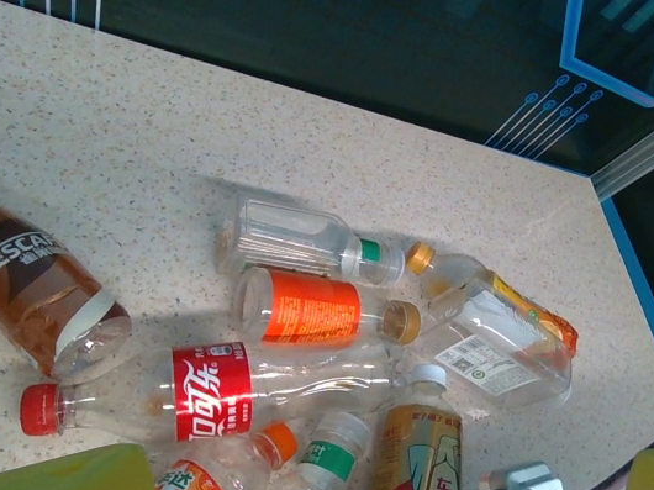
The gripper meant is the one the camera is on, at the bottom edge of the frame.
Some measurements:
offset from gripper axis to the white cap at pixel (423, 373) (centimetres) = 3 right / 18 down
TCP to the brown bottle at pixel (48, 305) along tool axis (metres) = 0.17
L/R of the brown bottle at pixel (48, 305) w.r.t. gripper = left
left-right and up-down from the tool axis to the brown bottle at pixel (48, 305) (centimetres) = 19 left / 5 down
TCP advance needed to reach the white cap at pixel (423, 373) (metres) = 0.28
